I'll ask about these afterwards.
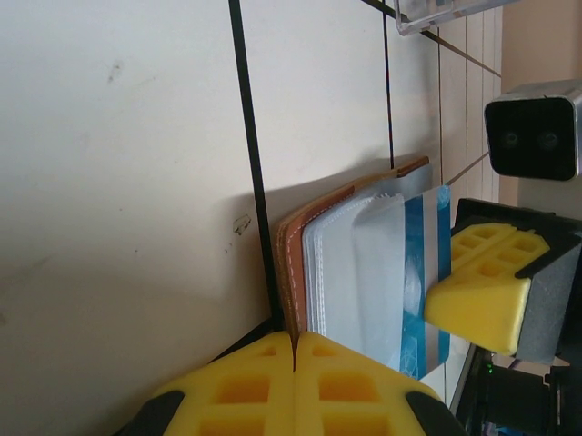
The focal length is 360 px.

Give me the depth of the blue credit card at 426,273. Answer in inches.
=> 5.7 inches
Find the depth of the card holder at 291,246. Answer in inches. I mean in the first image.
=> 3.5 inches
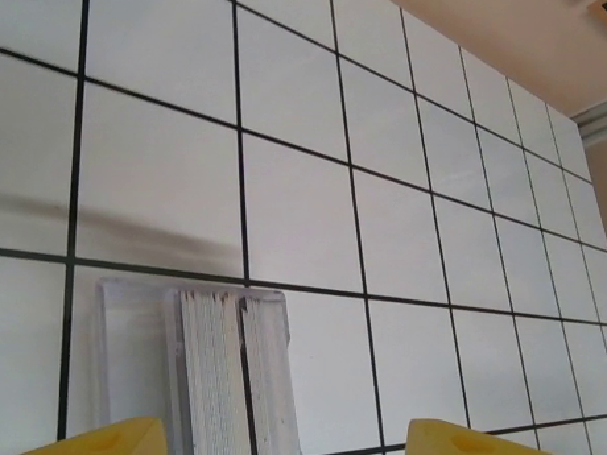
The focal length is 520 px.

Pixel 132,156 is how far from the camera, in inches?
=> 10.8 inches
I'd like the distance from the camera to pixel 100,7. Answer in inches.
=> 11.5 inches
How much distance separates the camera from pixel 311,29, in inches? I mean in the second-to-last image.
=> 4.4 inches
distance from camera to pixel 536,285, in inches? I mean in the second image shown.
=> 21.2 inches
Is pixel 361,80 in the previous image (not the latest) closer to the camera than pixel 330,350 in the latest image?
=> yep
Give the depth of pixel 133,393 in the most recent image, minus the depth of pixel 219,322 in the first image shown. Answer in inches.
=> 6.0 inches
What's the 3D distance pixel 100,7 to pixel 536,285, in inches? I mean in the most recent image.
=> 18.4 inches
